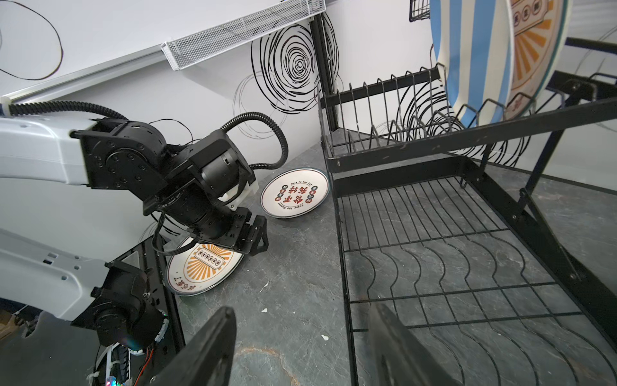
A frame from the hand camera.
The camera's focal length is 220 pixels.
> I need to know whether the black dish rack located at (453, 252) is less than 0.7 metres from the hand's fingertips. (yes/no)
Yes
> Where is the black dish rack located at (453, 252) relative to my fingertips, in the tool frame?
Right by 0.249 metres, down by 0.151 metres, forward by 0.205 metres
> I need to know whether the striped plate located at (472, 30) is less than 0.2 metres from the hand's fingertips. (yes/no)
No
